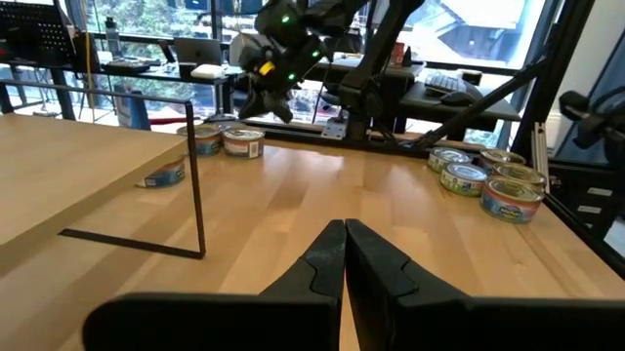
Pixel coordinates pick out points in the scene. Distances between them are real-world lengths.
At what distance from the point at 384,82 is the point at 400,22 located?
1.058 feet

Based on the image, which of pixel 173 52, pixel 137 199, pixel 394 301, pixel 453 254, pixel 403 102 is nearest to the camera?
pixel 394 301

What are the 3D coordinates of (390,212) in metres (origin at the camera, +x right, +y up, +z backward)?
(0.113, -0.050, -0.478)

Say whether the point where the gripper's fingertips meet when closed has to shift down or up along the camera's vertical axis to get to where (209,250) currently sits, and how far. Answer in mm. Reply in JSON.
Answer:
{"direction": "down", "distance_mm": 65}

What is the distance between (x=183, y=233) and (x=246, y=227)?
0.08 metres

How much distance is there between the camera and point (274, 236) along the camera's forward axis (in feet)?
1.33

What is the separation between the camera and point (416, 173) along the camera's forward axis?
623 millimetres

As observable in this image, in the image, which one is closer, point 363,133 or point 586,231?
point 586,231

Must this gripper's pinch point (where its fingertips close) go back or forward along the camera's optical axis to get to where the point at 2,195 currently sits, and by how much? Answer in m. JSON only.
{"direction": "forward", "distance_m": 0.072}

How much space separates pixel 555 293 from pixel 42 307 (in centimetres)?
51.5

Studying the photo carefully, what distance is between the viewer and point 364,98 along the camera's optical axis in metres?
0.68

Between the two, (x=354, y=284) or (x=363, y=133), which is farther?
(x=363, y=133)

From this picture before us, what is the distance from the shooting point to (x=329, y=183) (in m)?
0.55

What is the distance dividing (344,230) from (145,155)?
0.21 m

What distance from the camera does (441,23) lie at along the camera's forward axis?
8.184 feet

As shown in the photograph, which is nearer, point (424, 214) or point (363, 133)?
point (424, 214)

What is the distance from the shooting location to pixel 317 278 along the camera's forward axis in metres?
0.07

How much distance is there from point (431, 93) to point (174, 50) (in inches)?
79.48

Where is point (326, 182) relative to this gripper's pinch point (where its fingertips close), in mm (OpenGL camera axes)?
(10, 12, -443)

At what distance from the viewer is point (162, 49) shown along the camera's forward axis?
2.32 m

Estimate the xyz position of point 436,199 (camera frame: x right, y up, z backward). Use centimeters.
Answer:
(20.1, -3.4, -52.5)

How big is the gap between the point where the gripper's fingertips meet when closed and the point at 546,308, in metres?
0.08

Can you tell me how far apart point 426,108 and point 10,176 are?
936 mm

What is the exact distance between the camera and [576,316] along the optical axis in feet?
0.12

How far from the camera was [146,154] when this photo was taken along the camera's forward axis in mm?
250

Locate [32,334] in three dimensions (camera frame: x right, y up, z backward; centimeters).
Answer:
(-23.2, -12.8, -25.8)

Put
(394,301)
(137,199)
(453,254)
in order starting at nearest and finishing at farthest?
1. (394,301)
2. (453,254)
3. (137,199)
